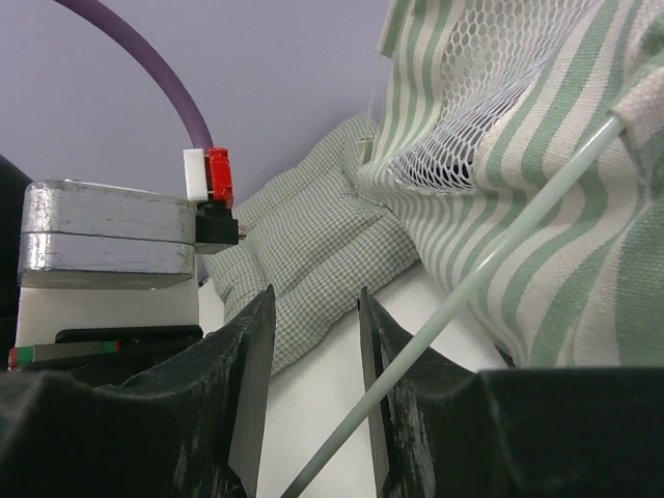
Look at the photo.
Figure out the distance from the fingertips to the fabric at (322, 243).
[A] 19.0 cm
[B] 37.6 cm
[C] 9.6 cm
B
